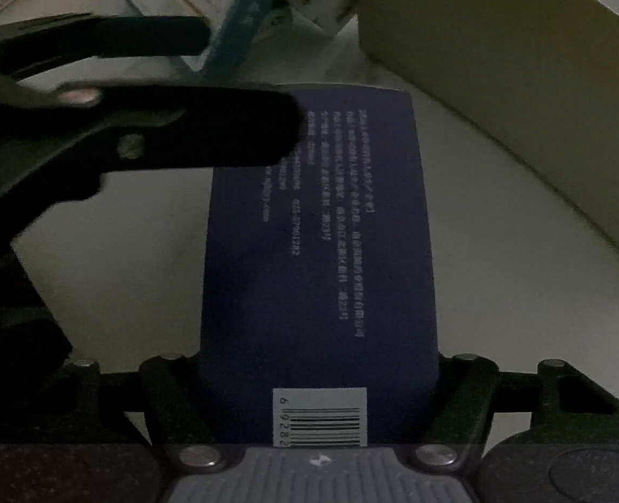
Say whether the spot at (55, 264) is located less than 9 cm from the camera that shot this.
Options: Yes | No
No
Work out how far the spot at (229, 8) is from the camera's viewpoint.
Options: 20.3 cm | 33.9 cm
20.3 cm
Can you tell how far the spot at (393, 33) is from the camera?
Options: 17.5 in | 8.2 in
8.2 in
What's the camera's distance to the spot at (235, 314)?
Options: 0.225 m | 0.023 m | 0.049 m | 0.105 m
0.105 m
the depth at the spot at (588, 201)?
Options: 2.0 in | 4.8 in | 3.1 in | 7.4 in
7.4 in
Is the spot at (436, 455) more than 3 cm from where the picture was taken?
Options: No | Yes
Yes
